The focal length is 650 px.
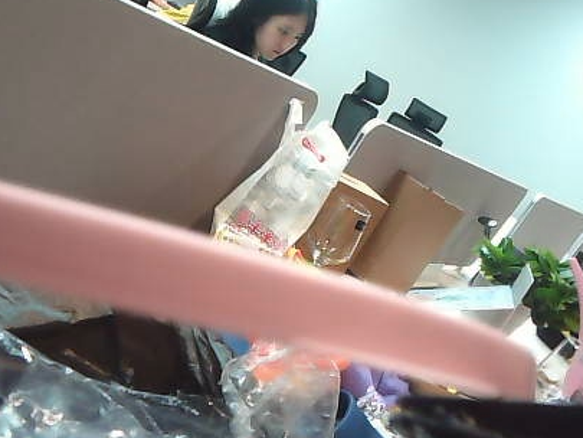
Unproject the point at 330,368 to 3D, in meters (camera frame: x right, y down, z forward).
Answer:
(0.015, 0.057, 0.255)

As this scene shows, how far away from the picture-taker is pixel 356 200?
3.435ft

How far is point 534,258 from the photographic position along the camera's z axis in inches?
58.79

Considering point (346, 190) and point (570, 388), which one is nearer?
point (346, 190)

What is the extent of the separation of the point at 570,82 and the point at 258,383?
4895mm

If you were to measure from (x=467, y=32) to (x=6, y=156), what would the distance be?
476.6 cm

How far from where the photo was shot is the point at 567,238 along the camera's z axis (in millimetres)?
2997

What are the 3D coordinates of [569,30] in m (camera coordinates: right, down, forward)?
(1.963, -1.332, 4.648)

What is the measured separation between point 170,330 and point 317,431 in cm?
9.4

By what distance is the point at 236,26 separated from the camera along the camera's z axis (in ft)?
6.293

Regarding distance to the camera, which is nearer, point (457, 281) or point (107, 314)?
point (107, 314)

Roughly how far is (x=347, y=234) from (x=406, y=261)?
0.367 m

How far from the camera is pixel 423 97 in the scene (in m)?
5.002

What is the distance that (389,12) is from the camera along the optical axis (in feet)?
17.086

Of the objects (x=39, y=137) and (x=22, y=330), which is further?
(x=39, y=137)

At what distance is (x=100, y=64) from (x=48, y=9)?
0.088 metres

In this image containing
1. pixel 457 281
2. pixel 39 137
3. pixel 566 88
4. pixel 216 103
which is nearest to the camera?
pixel 39 137

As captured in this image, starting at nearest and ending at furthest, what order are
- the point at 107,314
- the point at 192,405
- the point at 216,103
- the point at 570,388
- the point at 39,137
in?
the point at 192,405 < the point at 107,314 < the point at 39,137 < the point at 216,103 < the point at 570,388

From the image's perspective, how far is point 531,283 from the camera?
1.403 meters

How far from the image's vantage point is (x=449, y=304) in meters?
1.397

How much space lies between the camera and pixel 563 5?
15.373ft

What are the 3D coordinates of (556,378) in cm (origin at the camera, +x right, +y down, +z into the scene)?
(50.3, 30.1, 127.9)

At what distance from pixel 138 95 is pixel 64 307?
1.633 feet
